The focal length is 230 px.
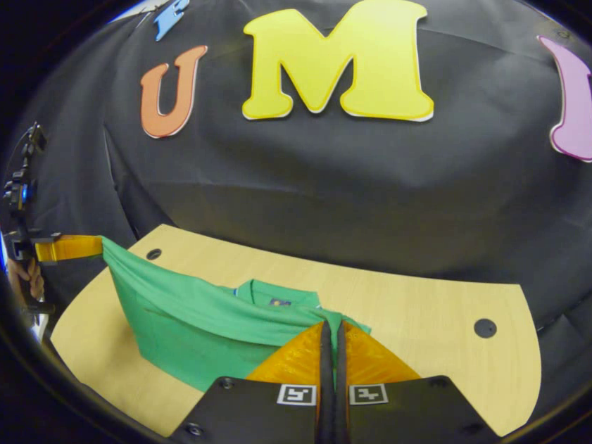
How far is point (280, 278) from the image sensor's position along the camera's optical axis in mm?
486

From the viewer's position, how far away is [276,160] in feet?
1.389

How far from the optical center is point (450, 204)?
1.053 feet

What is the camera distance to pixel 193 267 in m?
0.535

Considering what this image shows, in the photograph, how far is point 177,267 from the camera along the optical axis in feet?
1.758

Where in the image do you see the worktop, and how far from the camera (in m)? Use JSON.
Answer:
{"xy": [429, 318], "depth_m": 0.334}

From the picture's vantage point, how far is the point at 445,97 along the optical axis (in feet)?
0.774

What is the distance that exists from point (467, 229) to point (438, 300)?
174 millimetres

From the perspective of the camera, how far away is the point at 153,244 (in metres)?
0.644

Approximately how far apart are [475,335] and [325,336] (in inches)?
14.94

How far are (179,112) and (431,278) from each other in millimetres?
762

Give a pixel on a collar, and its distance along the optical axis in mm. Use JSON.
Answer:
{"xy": [274, 294], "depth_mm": 436}

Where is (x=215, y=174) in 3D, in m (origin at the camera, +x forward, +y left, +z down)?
(0.509, 0.195, -0.126)

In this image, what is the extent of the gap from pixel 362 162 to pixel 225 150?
29.7 centimetres

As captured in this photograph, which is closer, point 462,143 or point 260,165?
point 462,143

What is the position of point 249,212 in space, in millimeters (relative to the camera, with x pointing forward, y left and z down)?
(532, 112, -25)

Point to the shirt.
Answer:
[190, 325]

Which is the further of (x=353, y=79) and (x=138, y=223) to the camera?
(x=138, y=223)

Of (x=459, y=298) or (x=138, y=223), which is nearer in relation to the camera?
(x=459, y=298)

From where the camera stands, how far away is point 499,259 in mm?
329
